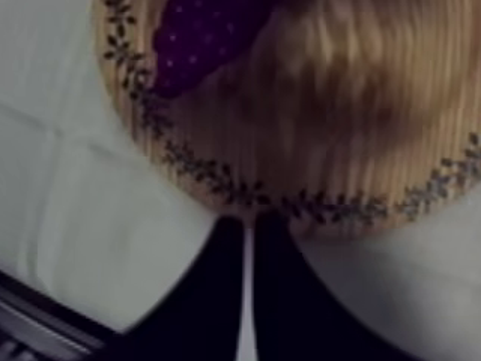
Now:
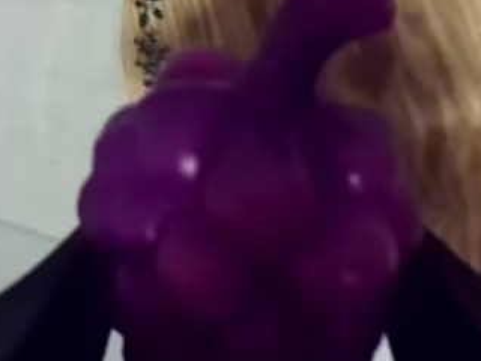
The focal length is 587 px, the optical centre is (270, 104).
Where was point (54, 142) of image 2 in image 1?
[15, 10]
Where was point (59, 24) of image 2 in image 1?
out of view
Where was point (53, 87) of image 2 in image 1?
out of view
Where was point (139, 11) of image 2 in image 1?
out of view
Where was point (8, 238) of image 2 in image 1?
out of view
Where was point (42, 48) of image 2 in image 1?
out of view
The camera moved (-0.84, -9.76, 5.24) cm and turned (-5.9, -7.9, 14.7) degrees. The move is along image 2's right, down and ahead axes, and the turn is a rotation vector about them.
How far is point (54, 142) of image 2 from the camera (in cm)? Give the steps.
Same point in image 1: (15, 10)
Lens distortion: too large to triangulate
Depth by eye ≈ 38.2 cm
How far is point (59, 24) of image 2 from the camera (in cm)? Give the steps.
Same point in image 1: out of view, so can't triangulate
Depth by eye ≈ 36.1 cm
